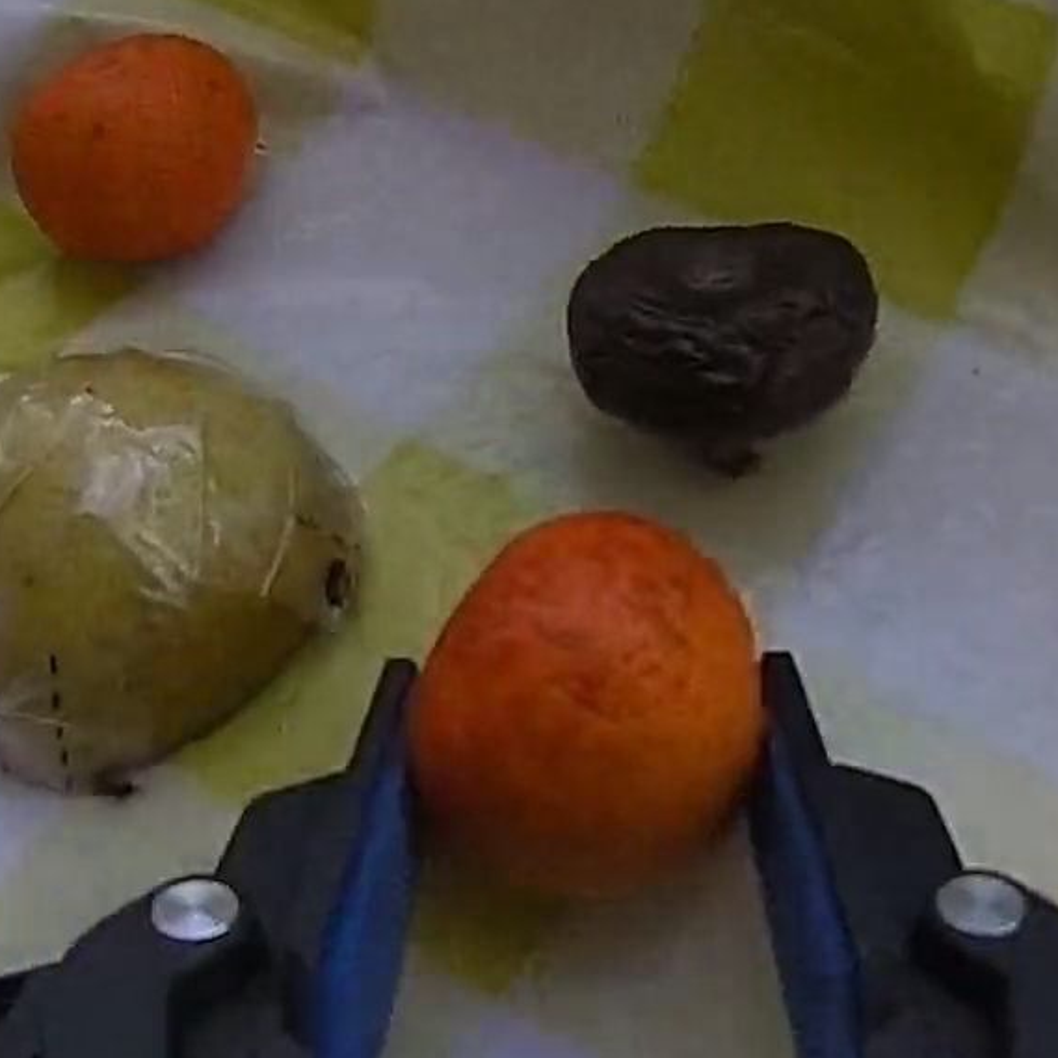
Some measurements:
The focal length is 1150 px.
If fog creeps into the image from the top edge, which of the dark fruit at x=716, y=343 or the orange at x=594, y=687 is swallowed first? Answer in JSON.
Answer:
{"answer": "the dark fruit"}
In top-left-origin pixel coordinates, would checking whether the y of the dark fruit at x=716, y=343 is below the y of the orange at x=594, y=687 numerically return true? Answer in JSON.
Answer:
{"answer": "yes"}
